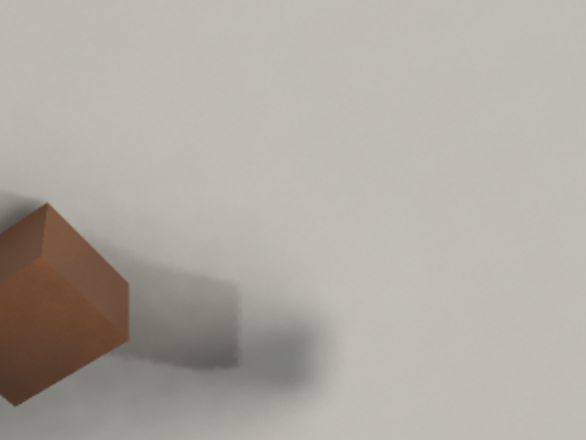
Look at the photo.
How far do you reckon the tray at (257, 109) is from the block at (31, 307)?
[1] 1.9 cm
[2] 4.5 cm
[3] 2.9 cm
2
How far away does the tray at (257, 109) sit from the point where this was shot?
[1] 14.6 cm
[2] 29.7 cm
1
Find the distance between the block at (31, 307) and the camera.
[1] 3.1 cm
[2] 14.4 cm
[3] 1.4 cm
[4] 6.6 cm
2
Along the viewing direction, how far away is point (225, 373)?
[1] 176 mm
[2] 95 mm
1
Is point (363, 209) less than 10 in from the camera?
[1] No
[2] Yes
2
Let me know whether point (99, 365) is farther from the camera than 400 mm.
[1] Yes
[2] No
2
